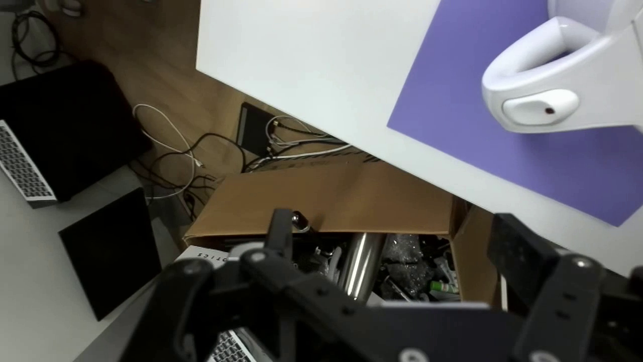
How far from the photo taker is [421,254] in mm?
953

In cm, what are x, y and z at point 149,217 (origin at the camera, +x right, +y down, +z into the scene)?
(-79.5, 15.8, 168.7)

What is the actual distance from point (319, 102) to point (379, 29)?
10.6cm

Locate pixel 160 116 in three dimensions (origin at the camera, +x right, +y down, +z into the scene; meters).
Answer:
(-0.686, -0.281, 1.556)

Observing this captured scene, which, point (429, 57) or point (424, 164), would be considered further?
point (424, 164)

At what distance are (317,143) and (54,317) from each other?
1.25 metres

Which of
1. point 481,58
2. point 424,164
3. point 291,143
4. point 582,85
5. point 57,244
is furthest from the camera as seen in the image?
point 57,244

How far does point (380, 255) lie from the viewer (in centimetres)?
88.6

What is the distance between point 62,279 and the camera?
4.843ft

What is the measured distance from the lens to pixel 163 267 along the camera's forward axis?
1.88 meters

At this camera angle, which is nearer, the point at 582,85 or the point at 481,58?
the point at 582,85

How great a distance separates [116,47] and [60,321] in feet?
3.66

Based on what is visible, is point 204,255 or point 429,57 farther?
point 204,255

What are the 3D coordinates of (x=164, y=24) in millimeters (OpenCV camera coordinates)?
(-565, -565, 1314)

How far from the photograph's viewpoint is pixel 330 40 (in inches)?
15.33

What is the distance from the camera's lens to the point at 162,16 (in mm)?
1300

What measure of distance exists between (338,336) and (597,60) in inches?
7.00

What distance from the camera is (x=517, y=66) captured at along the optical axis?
10.08 inches

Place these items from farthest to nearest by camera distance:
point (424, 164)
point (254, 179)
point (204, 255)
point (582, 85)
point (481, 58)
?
point (254, 179) → point (204, 255) → point (424, 164) → point (481, 58) → point (582, 85)

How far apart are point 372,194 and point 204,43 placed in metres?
0.58

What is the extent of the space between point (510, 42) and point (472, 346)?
325mm

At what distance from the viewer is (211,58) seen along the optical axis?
0.46 meters

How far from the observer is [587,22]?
0.20 metres
